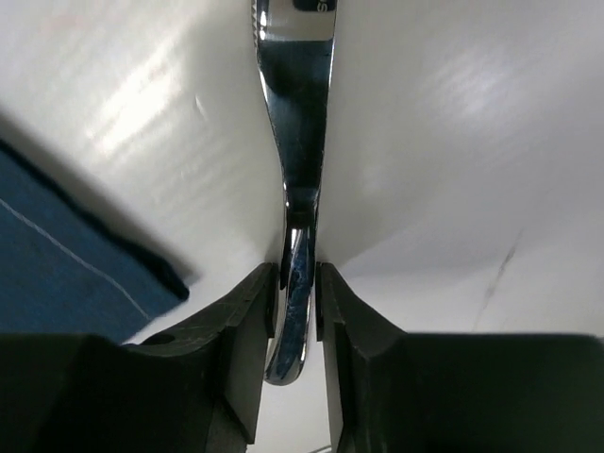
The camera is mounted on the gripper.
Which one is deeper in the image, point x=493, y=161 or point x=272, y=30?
Point x=493, y=161.

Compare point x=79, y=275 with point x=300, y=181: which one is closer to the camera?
Point x=300, y=181.

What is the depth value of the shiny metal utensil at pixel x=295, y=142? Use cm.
11.5 cm.

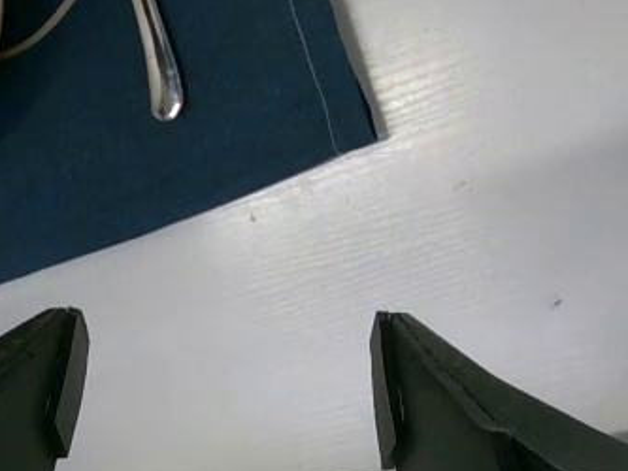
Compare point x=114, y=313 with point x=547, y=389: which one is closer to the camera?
Point x=547, y=389.

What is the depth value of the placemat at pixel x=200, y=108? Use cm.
35.2 cm.

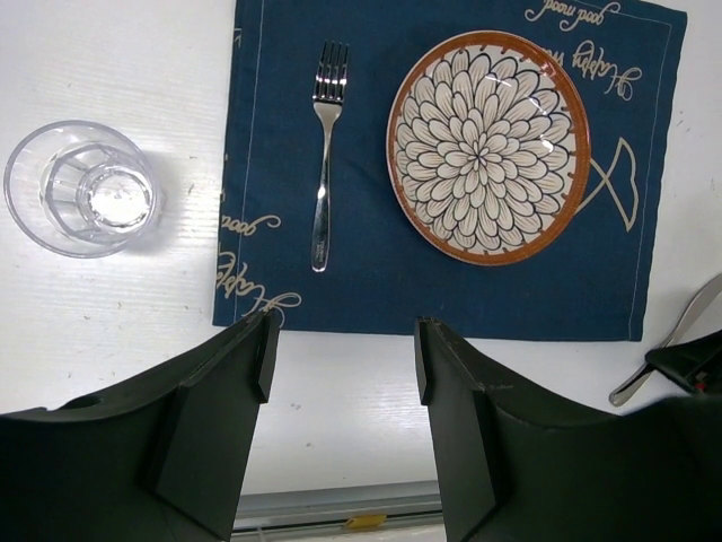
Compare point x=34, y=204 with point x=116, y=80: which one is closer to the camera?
Point x=34, y=204.

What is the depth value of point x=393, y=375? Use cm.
43.2 cm.

